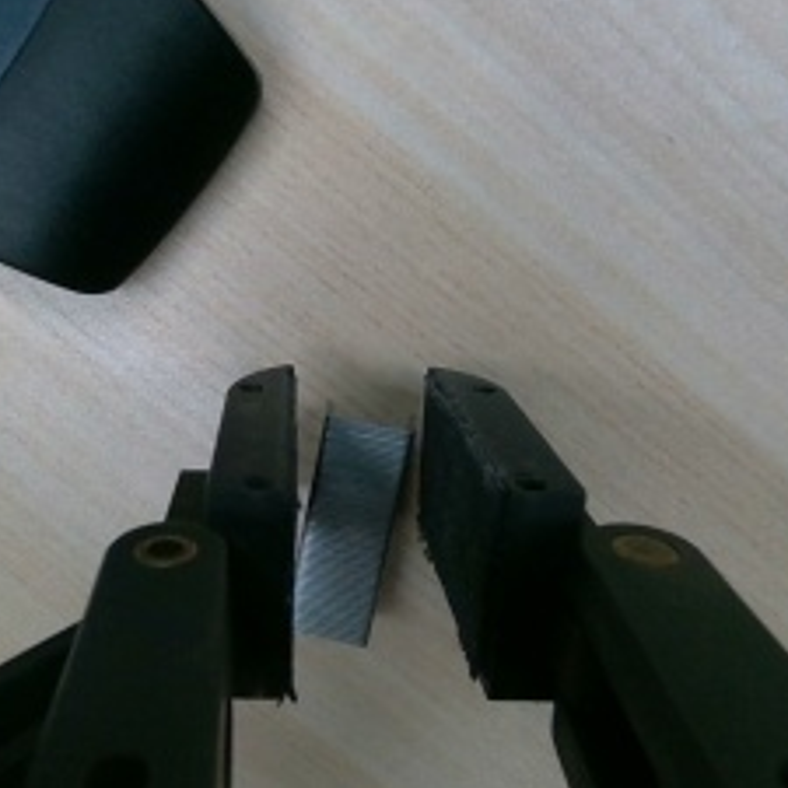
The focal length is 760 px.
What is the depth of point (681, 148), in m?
0.10
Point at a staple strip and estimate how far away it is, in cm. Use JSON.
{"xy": [351, 530], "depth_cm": 9.6}
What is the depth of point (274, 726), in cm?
12.8
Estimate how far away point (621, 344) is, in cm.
10.9
